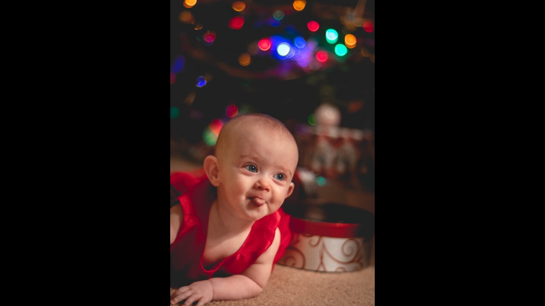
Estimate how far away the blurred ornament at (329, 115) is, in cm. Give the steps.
Opposite edges: (314, 115), (341, 115)
True size ≈ 12.9 cm
Apparent size = 341 - 314 = 27 px
Focal length ≈ 390 px
Depth = focal length × true size / apparent size = 390 × 12.9 / 27 = 186.3 cm
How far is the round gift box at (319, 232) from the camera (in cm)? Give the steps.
Opposite edges: (278, 260), (370, 260)
True size ≈ 25.6 cm
Apparent size = 370 - 278 = 92 px
Depth = focal length × true size / apparent size = 390 × 25.6 / 92 = 108.5 cm
